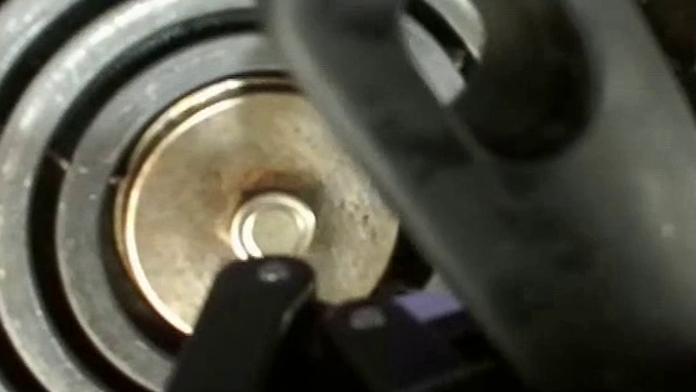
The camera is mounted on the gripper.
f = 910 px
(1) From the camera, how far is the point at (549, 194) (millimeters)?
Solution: Its depth is about 110mm.
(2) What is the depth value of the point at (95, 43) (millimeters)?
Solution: It's roughly 169mm from the lens.
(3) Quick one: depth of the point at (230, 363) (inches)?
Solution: 4.4in.
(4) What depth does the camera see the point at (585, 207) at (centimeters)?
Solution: The camera is 11.1cm from the point at (585, 207).
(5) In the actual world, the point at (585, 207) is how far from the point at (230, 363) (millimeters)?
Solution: Best guess: 47mm.
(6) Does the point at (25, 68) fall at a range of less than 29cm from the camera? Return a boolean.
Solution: True
